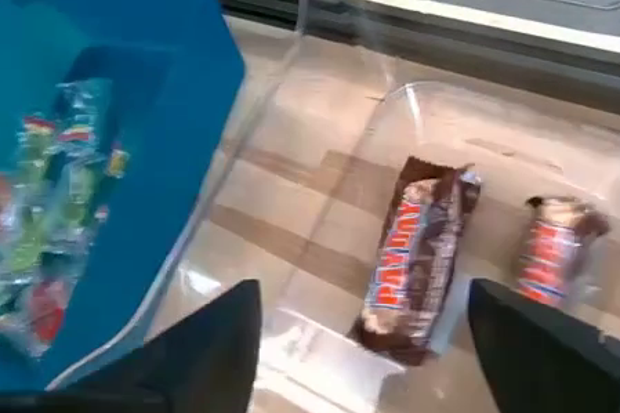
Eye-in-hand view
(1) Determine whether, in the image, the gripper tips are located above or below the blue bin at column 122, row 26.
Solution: In the image, the gripper tips are below the blue bin at column 122, row 26.
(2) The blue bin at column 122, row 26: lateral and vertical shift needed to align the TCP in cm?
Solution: Move the gripper 16.3 cm left and 7.4 cm up.
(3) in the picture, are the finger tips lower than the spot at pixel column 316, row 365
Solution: No.
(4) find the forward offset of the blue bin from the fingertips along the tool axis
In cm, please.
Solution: 26.0 cm ahead.
